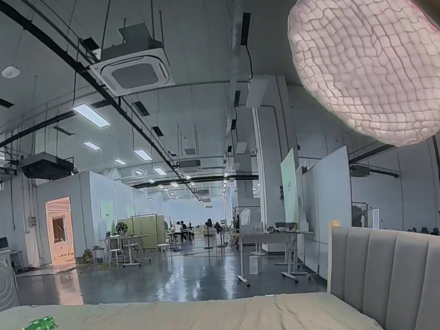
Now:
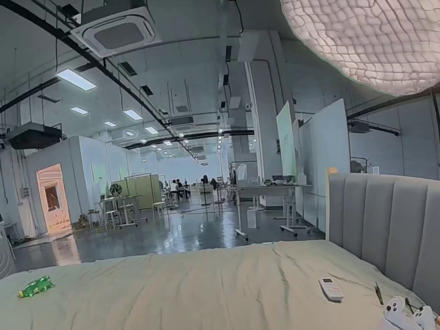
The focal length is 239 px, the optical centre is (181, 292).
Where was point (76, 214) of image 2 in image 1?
[81, 249]
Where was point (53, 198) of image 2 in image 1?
[60, 229]
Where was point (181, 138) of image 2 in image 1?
[187, 180]
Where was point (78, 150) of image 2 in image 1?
[88, 185]
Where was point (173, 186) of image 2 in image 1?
[177, 228]
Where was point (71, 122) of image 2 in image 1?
[83, 156]
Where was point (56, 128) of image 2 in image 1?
[68, 161]
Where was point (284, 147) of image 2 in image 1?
[287, 193]
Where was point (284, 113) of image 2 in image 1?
[288, 159]
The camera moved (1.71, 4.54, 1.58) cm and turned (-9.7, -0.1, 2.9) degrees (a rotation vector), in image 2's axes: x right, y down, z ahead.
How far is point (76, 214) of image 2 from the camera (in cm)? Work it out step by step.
Match in image 1: (81, 249)
Lens distortion: too large to triangulate
Depth: about 671.7 cm
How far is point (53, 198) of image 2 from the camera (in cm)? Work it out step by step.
Match in image 1: (60, 229)
Lens distortion: too large to triangulate
Depth: about 663.0 cm
